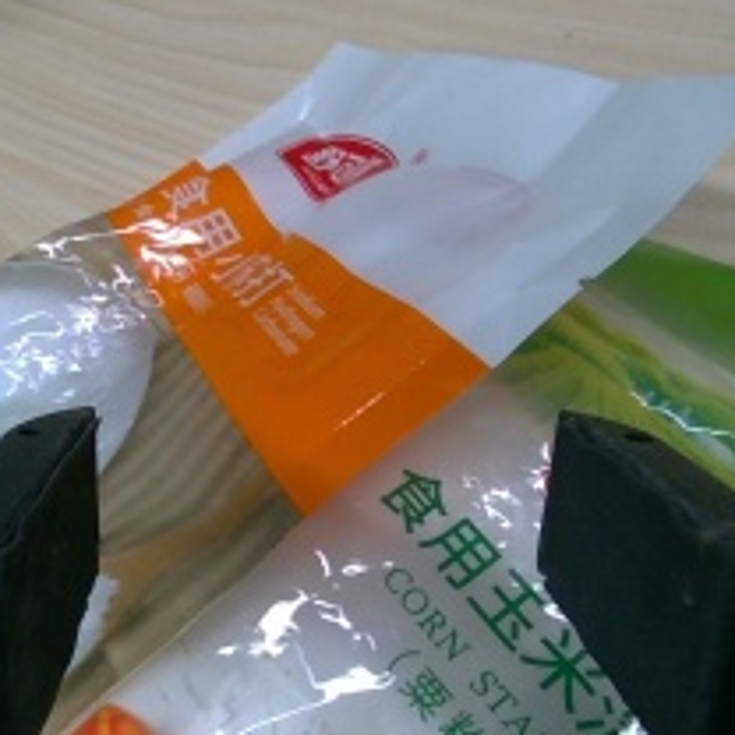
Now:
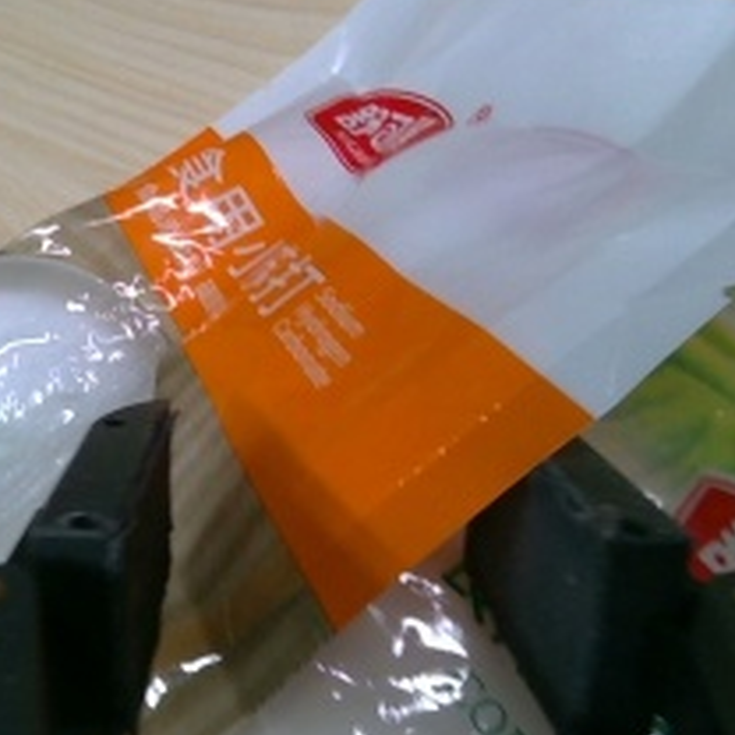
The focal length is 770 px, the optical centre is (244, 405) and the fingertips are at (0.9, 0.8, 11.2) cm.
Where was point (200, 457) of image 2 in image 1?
[192, 411]
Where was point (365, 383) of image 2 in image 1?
[325, 351]
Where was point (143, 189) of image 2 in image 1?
[140, 208]
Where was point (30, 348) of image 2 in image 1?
[42, 335]
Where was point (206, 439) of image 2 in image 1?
[198, 398]
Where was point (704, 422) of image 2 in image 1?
[577, 382]
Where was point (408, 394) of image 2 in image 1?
[357, 357]
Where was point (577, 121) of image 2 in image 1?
[491, 164]
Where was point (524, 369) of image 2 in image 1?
[444, 336]
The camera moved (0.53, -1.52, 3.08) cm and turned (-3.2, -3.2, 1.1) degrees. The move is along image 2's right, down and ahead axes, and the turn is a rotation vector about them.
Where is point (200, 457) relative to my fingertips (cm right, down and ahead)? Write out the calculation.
Match in image 1: (192, 411)
Lens distortion: small
With the camera's turn undone = (192, 411) rotated by (3.2, 3.2, -1.1) degrees = (235, 369)
Parallax in y = 369 - 457 = -88 px
Pixels from centre = 369 - 405 = -36 px
Depth = (focal length * move down - pixels from centre * move ahead) / parallax = (770 * (-1.52) - (-36) * 3.08) / (-88) = (-1170.4 - (-110.88)) / (-88) = -1059.52 / (-88) = 12.0 cm
Right of the camera = (x - centre x) * depth / focal length = (200 - 244) * 12.0 / 770 = -0.7 cm
Down from the camera = (y - centre y) * depth / focal length = (457 - 405) * 12.0 / 770 = 0.8 cm
Offset = (right, down, depth) - fingertips = (-0.7, 0.8, 12.0) - (0.9, 0.8, 11.2) = (-1.6, 0.0, 0.8) cm
Is that point where the fingertips would close? maybe
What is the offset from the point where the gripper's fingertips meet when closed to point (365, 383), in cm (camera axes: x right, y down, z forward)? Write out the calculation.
Match in image 1: (325, 351)
Lens distortion: small
With the camera's turn undone = (325, 351) rotated by (3.2, 3.2, -1.1) degrees = (368, 305)
Parallax in y = 305 - 383 = -78 px
Pixels from centre = 305 - 405 = -100 px
Depth = (focal length * move down - pixels from centre * move ahead) / parallax = (770 * (-1.52) - (-100) * 3.08) / (-78) = (-1170.4 - (-308)) / (-78) = -862.4 / (-78) = 11.1 cm
Right of the camera = (x - centre x) * depth / focal length = (365 - 244) * 11.1 / 770 = 1.7 cm
Down from the camera = (y - centre y) * depth / focal length = (383 - 405) * 11.1 / 770 = -0.3 cm
Offset = (right, down, depth) - fingertips = (1.7, -0.3, 11.1) - (0.9, 0.8, 11.2) = (0.8, -1.1, -0.1) cm
Is that point where the fingertips would close? maybe
